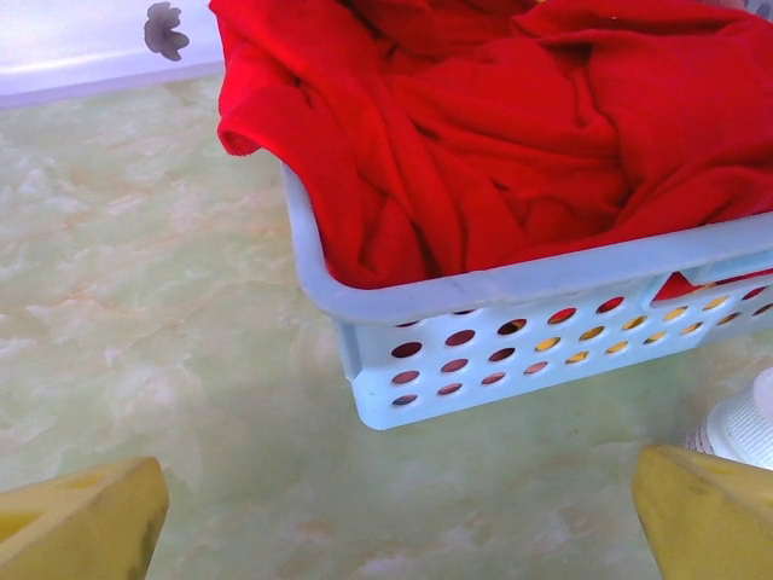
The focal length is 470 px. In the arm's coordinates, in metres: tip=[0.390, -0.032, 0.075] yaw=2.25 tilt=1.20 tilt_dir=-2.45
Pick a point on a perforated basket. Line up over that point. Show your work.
Perforated basket: pixel (482, 351)
Going straight down, the gripper lands at: (406, 561)
Offset right in the image: about 0.024 m
Offset up in the image: about 0.042 m
Image right, in the arm's axes = (cos(yaw), sin(yaw)) = (cos(2.25), sin(2.25)) = (-0.628, 0.778)
Image up, in the arm's axes = (-sin(yaw), cos(yaw)) = (-0.778, -0.628)
Move = offset right * image right + offset up * image up = 0.024 * (-0.628, 0.778) + 0.042 * (-0.778, -0.628) = (-0.048, -0.008) m
Target = tip + move = (0.390, -0.032) + (-0.048, -0.008) = (0.342, -0.040) m
Length of the move = sqrt((-0.048)^2 + (-0.008)^2) = 0.049 m
Already lined up (within 0.02 m)? 0.049 >= 0.02, so no
